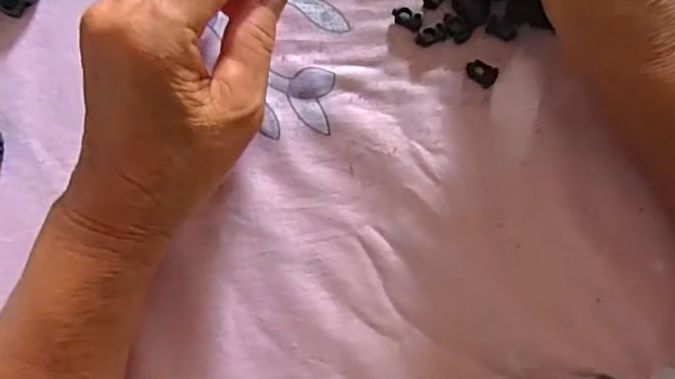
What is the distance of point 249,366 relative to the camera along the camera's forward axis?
29.9cm

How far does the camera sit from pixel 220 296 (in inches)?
11.92

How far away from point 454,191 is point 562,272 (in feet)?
0.212

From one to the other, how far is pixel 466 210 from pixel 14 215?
22.4 cm

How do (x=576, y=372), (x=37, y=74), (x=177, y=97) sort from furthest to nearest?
(x=37, y=74)
(x=576, y=372)
(x=177, y=97)

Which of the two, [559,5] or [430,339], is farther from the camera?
[430,339]

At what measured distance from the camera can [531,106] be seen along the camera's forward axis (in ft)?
0.976

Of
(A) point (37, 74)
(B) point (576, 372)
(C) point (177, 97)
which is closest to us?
(C) point (177, 97)

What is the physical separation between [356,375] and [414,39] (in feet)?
0.551

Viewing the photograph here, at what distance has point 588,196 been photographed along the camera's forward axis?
0.961 ft

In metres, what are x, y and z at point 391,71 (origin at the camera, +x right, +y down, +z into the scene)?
(0.028, -0.060, 0.304)

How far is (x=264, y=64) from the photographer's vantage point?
26.2 cm

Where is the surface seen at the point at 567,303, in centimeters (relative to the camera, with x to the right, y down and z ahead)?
(11.0, 5.4, 28.7)

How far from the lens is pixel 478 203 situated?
0.293 metres

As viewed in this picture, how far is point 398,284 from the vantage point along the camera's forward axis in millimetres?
297

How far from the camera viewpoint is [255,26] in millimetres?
259

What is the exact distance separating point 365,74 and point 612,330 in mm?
172

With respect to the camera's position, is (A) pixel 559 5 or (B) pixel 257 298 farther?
(B) pixel 257 298

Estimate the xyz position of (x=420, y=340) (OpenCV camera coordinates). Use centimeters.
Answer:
(4.1, 7.3, 29.5)

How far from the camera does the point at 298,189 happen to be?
303 millimetres

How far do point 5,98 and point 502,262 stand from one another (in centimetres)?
26.0

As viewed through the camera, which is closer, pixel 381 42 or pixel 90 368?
pixel 90 368

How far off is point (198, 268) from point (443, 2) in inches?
7.13
